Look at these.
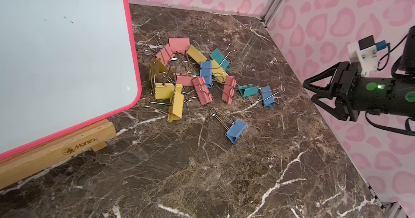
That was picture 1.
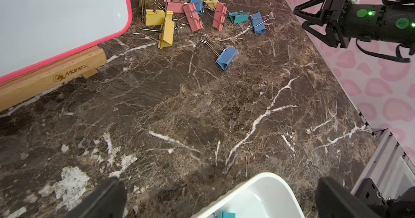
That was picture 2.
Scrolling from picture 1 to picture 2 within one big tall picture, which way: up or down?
Down.
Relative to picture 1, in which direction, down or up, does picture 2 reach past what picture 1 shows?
Down.
